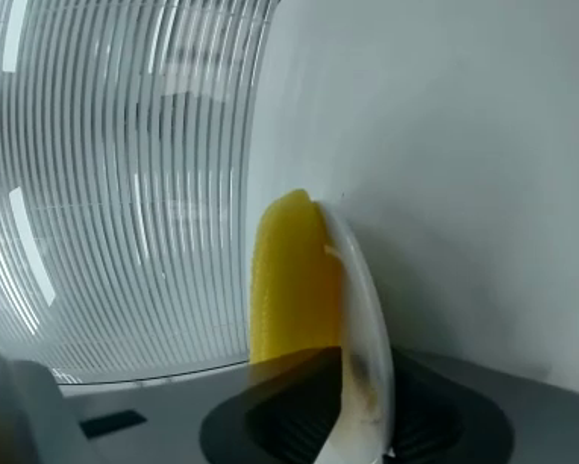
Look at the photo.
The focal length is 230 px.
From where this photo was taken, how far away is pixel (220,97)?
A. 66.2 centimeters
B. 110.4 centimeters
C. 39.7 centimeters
C. 39.7 centimeters
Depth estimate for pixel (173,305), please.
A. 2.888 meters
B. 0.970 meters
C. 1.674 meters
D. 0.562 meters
D. 0.562 meters
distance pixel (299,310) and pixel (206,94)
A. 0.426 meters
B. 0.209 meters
A. 0.426 meters
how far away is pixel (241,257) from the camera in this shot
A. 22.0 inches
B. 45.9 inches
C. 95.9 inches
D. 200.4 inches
A. 22.0 inches
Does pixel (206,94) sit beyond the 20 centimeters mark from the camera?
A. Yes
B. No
A. Yes
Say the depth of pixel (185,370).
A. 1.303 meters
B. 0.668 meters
B. 0.668 meters
